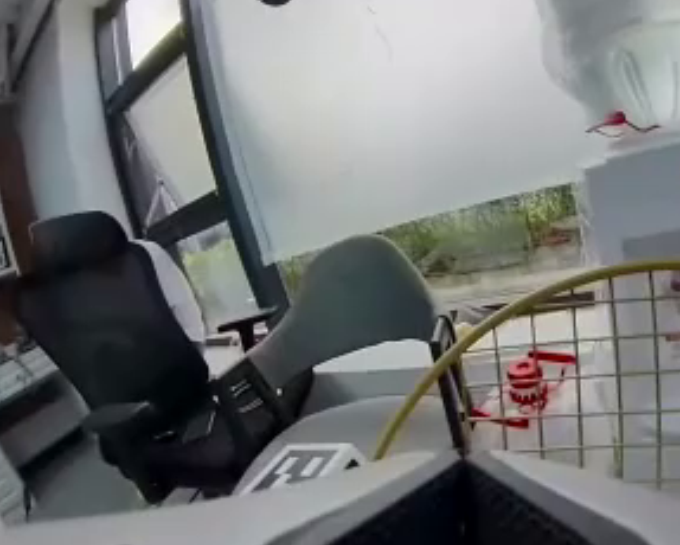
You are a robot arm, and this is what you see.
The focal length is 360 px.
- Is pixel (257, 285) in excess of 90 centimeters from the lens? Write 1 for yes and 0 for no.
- 1
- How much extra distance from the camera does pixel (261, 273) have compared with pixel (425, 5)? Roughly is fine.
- 68 centimeters
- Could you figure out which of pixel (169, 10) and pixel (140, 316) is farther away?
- pixel (169, 10)
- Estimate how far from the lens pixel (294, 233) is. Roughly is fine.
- 161 centimeters
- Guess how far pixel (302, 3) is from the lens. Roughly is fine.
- 126 centimeters
